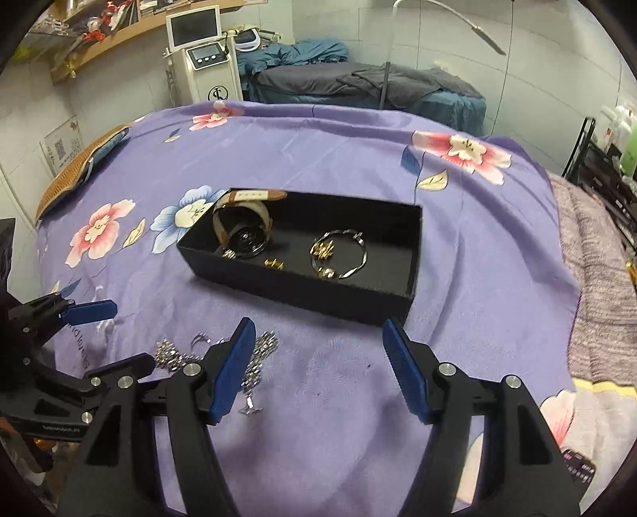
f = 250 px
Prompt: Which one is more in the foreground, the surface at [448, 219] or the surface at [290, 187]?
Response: The surface at [448, 219] is closest.

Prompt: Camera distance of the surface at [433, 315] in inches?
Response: That's 6.2 inches.

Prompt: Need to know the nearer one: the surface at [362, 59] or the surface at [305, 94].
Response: I'd say the surface at [305, 94].

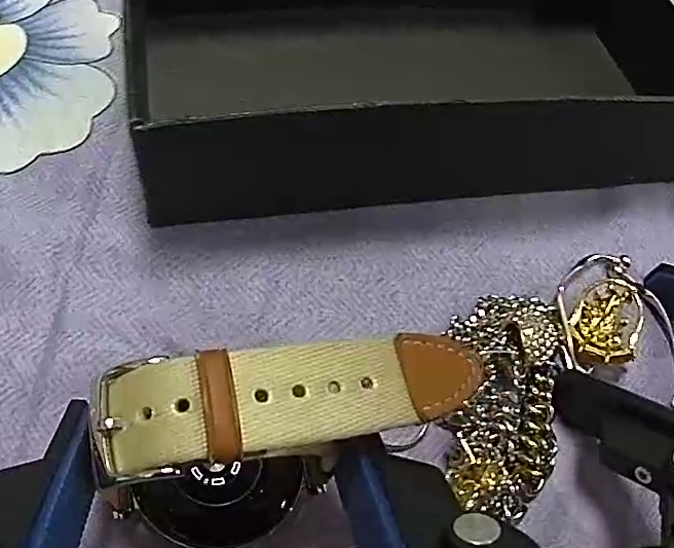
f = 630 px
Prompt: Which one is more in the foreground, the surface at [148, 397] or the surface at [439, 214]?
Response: The surface at [148, 397] is closest.

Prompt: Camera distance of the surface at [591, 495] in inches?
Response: That's 6.0 inches.

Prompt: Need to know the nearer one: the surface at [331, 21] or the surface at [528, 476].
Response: I'd say the surface at [528, 476].

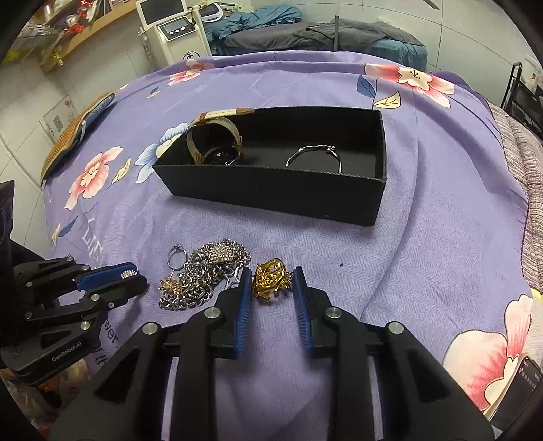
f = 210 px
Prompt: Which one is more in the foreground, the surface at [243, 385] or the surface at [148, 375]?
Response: The surface at [148, 375] is closest.

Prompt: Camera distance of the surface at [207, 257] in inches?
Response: That's 5.6 inches.

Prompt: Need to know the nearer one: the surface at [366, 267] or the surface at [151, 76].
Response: I'd say the surface at [366, 267].

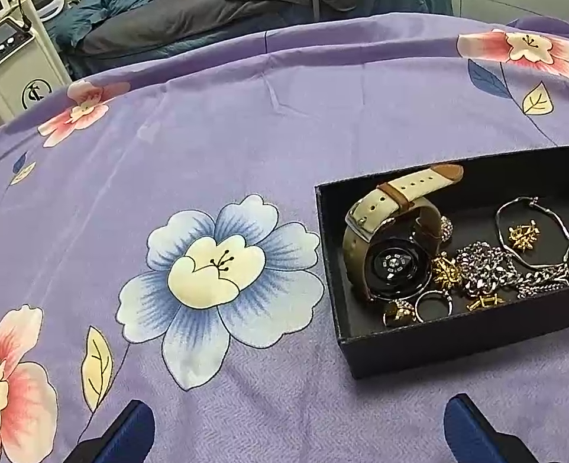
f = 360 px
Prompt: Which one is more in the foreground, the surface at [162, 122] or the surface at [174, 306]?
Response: The surface at [174, 306] is closest.

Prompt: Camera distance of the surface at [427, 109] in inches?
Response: That's 11.2 inches.

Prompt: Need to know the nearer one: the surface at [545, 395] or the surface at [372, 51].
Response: I'd say the surface at [545, 395].

